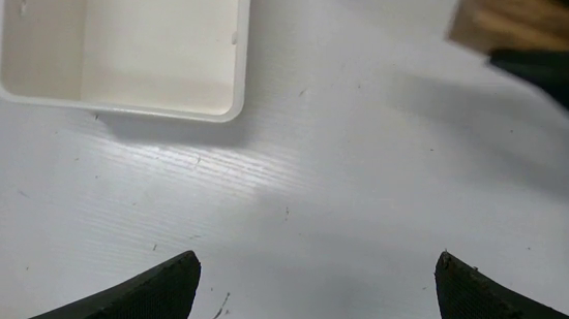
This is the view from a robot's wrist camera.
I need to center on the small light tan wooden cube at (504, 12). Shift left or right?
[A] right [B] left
[A]
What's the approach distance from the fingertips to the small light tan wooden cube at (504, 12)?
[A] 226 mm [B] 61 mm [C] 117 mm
[C]
